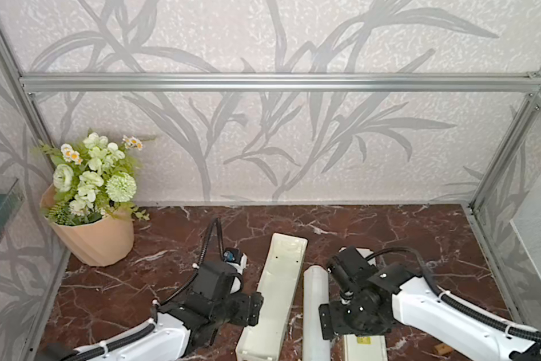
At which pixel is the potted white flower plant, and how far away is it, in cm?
(88, 199), 88.5 cm
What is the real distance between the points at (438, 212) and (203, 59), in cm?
76.8
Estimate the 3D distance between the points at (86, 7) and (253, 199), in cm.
63.5
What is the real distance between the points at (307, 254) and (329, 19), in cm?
55.0
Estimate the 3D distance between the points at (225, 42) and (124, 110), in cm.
30.6
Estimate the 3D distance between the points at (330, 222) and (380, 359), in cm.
43.0
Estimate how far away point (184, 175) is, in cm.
120.5
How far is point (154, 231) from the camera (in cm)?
117.6
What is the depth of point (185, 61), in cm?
94.6
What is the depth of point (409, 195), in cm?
125.7
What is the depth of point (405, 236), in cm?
116.2
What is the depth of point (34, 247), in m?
1.074
